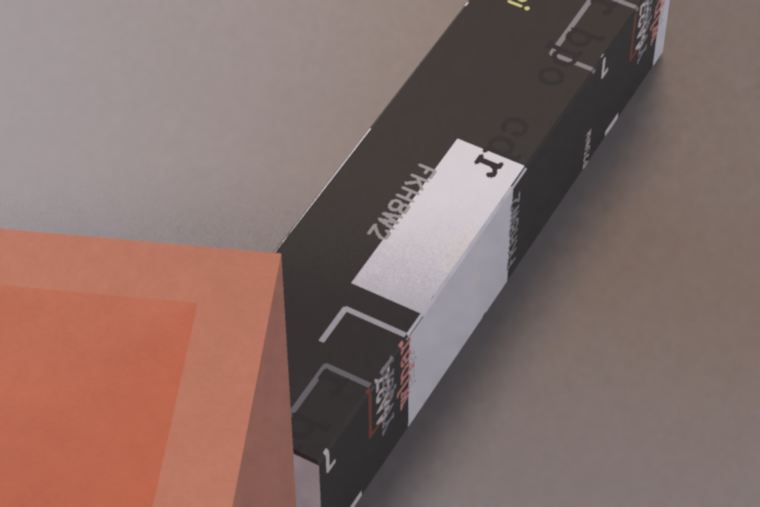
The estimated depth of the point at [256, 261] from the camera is 13.2 inches.
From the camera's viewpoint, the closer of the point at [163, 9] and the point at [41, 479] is the point at [41, 479].
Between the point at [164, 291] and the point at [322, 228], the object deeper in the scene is the point at [322, 228].
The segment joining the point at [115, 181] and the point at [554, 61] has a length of 5.3 inches.
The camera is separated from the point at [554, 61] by 24.2 inches.
